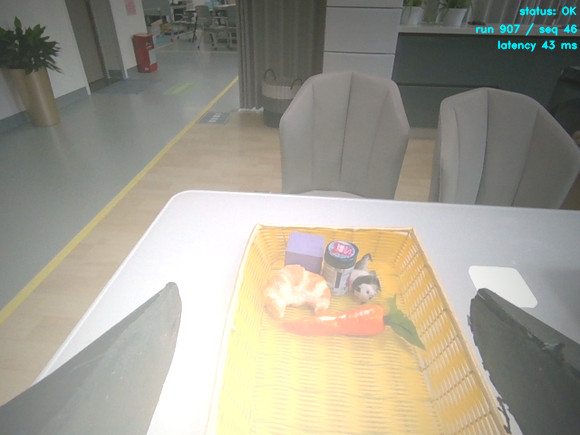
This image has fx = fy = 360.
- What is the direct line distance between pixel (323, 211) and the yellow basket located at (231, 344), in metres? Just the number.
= 0.457
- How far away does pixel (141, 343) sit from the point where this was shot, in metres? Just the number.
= 0.078
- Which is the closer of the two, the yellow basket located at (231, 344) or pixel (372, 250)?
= yellow basket located at (231, 344)
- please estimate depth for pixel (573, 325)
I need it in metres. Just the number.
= 0.525
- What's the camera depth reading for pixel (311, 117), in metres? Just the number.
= 1.258
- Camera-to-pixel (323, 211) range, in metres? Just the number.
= 0.809
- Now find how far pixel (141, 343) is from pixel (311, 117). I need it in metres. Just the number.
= 1.248
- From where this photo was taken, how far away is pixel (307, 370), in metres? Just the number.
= 0.444
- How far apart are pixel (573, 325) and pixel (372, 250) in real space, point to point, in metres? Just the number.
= 0.308
